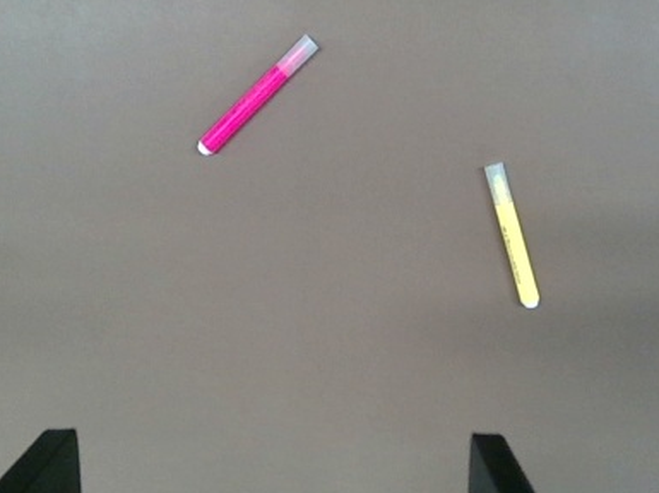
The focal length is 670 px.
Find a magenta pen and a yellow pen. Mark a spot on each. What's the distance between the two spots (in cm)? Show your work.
Magenta pen: at (257, 98), depth ≈ 56.0 cm
Yellow pen: at (510, 233), depth ≈ 57.7 cm
Difference in the image plane ≈ 24.7 cm
Depth difference = 57.7 − 56.0 = 1.7 cm
Distance = √(difference in the image plane² + depth difference²) = √(24.7² + 1.7²) = 24.8 cm
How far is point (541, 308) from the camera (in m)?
0.592
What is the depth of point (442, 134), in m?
0.567
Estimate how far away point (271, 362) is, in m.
0.611
